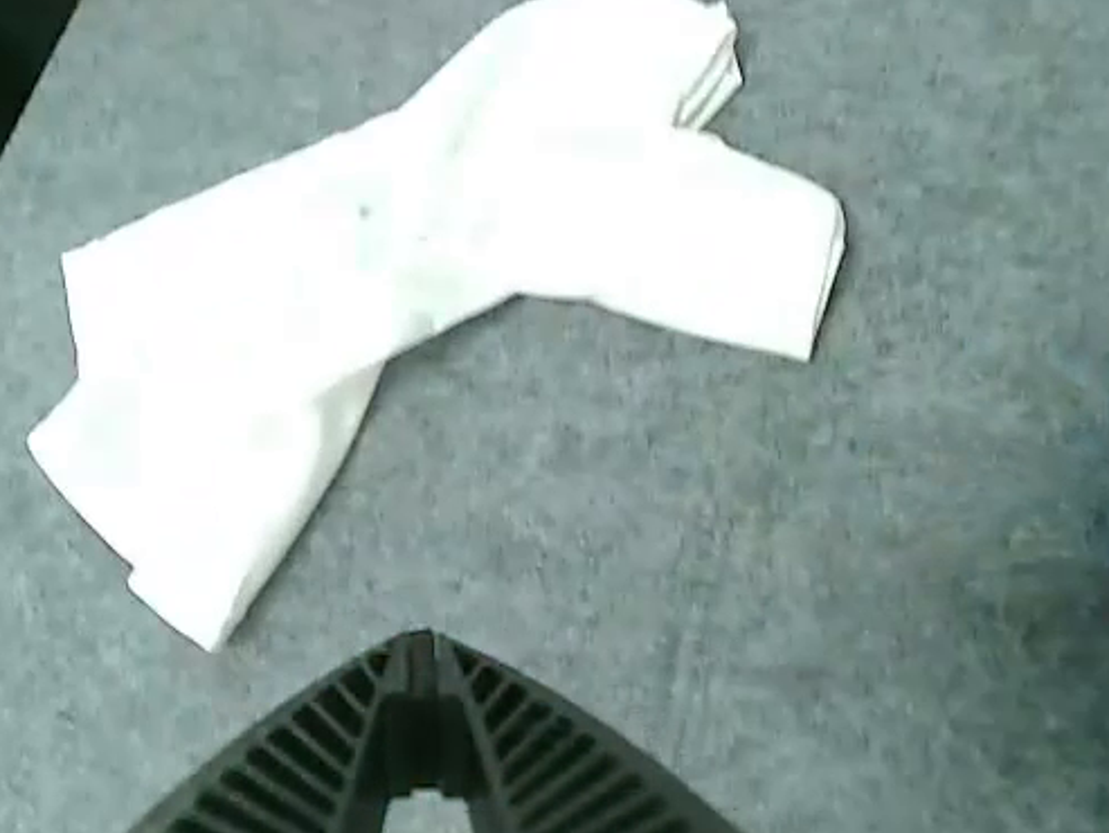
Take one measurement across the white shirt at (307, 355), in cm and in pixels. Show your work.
Real span: about 28.2 cm
Edges: (52, 481), (729, 149)
Apparent span = sqrt((729 - 52)^2 + (481 - 149)^2) = 754 px
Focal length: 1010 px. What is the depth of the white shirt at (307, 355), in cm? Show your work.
Distance from the camera = focal length * real span / apparent span = 1010 * 28.2 / 754 = 37.8 cm
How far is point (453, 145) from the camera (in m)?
0.405
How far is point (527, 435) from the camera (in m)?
0.373
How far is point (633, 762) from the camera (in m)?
0.104
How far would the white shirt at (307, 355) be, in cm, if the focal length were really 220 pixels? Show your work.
Distance from the camera = focal length * real span / apparent span = 220 * 28.2 / 754 = 8.2 cm
